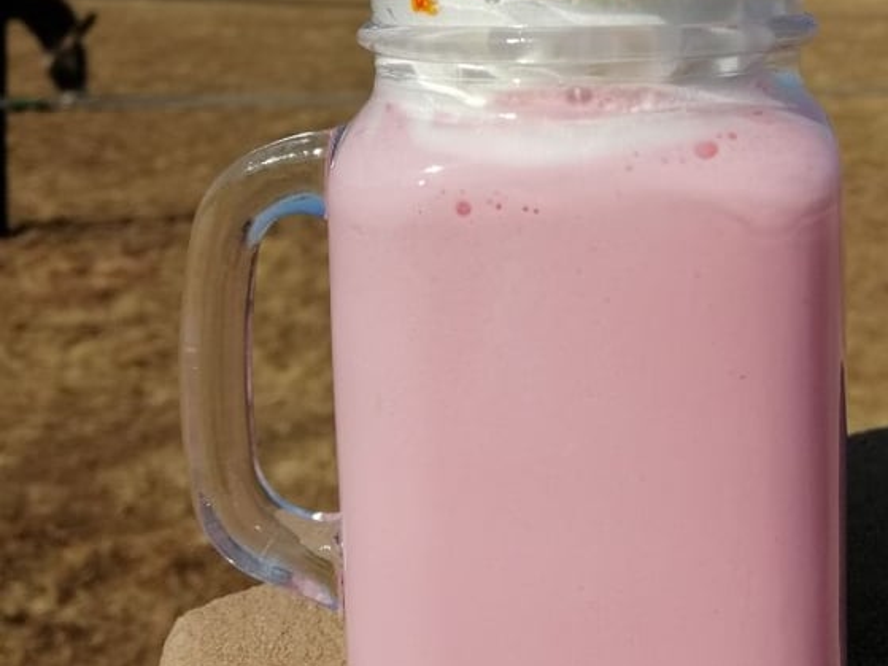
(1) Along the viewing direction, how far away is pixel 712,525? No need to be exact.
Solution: Approximately 11 inches
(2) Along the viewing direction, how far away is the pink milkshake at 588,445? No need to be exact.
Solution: Approximately 11 inches
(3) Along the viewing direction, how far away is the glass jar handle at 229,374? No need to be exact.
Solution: Approximately 13 inches
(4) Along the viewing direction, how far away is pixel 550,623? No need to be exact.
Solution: Approximately 11 inches
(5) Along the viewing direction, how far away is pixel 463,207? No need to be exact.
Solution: Approximately 11 inches
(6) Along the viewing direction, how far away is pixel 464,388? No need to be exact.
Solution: Approximately 11 inches
